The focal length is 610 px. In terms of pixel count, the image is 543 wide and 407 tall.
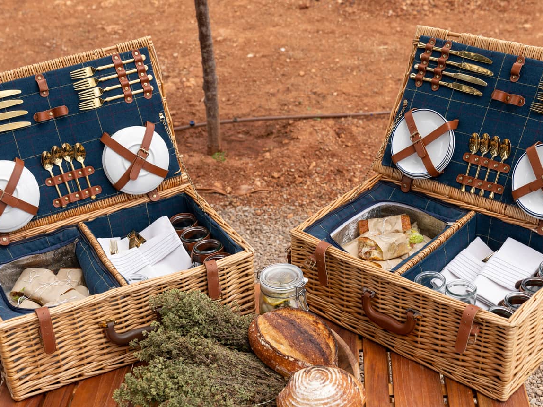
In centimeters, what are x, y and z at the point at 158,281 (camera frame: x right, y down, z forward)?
(-41, 28, 223)

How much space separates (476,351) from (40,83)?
202cm

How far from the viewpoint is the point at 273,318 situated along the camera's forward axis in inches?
80.1

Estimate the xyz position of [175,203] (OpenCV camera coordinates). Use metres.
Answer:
(-0.46, 0.00, 2.93)

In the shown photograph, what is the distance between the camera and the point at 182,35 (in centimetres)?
685

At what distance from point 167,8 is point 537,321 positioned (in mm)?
6492

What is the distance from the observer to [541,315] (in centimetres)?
219

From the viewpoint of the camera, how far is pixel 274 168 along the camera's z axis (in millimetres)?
4521

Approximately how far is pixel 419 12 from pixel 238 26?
2211 mm

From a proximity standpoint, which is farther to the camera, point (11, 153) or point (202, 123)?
point (202, 123)

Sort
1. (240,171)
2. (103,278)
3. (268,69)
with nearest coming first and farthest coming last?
(103,278) → (240,171) → (268,69)

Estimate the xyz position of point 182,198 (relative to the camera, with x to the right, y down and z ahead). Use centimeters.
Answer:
(-43, -2, 293)

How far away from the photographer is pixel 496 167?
266 centimetres

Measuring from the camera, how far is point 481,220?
2734 mm

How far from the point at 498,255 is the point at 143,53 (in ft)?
5.88

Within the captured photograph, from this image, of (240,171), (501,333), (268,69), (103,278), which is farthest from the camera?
(268,69)

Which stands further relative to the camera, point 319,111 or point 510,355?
point 319,111

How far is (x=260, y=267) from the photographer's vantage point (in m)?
3.65

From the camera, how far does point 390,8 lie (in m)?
7.34

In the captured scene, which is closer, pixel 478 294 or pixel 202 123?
pixel 478 294

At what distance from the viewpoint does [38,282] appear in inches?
100

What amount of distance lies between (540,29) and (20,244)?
6.41 metres

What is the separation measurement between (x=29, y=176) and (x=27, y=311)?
64 centimetres
